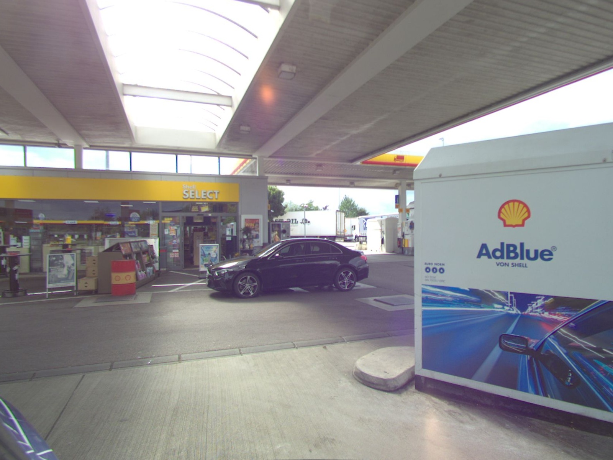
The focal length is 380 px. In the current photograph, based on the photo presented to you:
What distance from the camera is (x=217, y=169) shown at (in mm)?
16987

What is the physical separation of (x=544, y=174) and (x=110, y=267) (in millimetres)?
9975

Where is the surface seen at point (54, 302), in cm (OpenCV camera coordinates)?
(-616, 172, 954)

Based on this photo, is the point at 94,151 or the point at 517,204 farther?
the point at 94,151

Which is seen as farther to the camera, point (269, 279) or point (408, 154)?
point (408, 154)

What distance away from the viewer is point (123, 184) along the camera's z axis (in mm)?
15434

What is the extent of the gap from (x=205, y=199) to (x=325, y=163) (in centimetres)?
619

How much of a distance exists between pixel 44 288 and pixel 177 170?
22.2ft

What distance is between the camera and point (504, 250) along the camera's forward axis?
3169mm

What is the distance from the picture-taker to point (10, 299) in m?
10.1

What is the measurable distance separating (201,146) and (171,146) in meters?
1.17

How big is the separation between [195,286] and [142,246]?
2400mm

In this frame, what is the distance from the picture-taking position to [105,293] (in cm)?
1042

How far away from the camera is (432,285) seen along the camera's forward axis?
11464 millimetres

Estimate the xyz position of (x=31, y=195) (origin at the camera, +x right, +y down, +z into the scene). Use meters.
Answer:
(-10.17, -1.24, 14.41)

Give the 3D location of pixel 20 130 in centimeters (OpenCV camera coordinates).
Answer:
(-961, -325, 1311)

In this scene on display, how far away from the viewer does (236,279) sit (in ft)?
32.0

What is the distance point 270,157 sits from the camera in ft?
59.0

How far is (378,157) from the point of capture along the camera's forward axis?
19746 millimetres

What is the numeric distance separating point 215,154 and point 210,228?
4.73 m

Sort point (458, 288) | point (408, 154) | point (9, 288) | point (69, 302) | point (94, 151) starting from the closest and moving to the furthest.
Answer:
1. point (69, 302)
2. point (458, 288)
3. point (9, 288)
4. point (94, 151)
5. point (408, 154)

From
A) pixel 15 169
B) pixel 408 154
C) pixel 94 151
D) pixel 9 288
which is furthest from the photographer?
pixel 408 154

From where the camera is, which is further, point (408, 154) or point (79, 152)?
point (408, 154)
